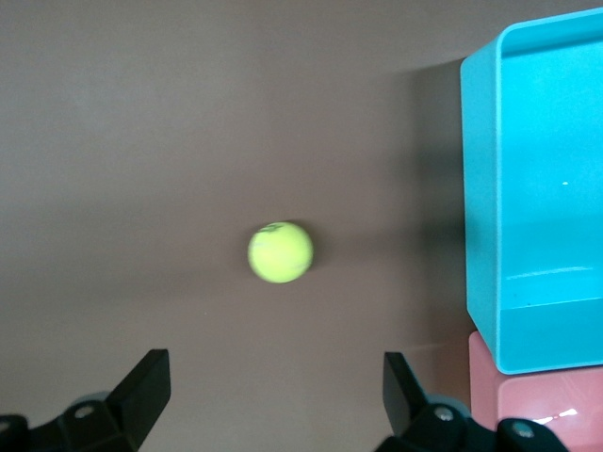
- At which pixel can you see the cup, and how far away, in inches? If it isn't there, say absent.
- absent
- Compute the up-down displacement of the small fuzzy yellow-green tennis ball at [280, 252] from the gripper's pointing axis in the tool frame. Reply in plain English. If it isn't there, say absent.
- In end-effector coordinates, the vertical delta from the gripper's pointing axis to the small fuzzy yellow-green tennis ball at [280, 252] is 0.3 inches up.
